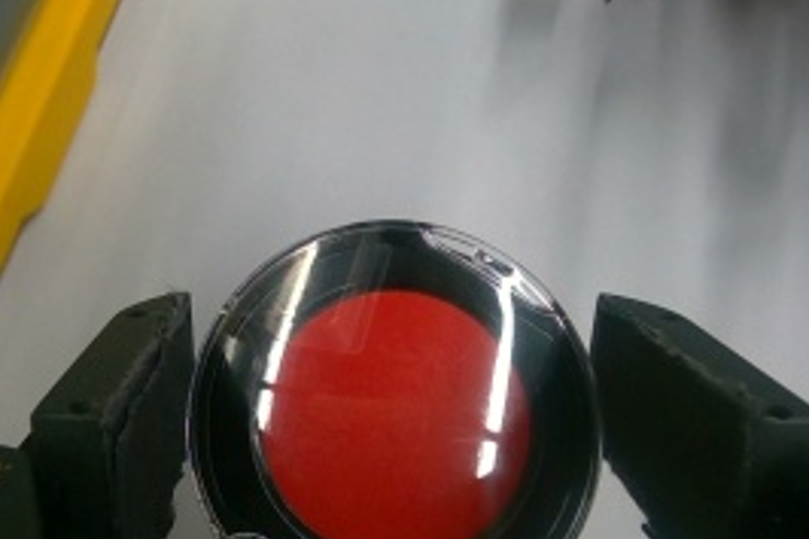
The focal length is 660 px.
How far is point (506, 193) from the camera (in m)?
0.22
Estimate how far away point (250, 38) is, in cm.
23.4
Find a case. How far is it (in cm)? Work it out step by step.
Location: (390, 427)
Endpoints: (190, 432), (597, 432)
Span in the image = 597 - 190 = 407 px
Real span: about 5.1 cm
Distance from the camera = focal length * real span / span in the image = 660 * 5.1 / 407 = 8.3 cm
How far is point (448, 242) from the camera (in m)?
0.09
